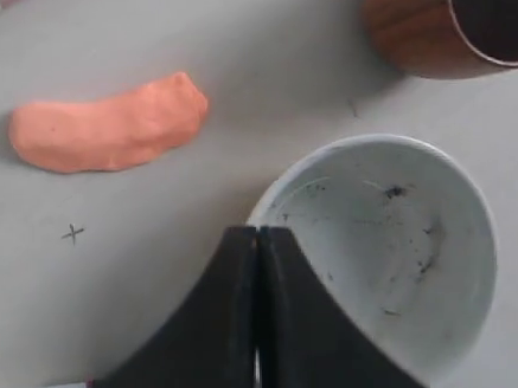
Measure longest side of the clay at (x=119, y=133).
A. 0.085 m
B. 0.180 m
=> A
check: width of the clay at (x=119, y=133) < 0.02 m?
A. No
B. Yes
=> A
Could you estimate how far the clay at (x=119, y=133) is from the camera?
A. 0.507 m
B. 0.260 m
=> B
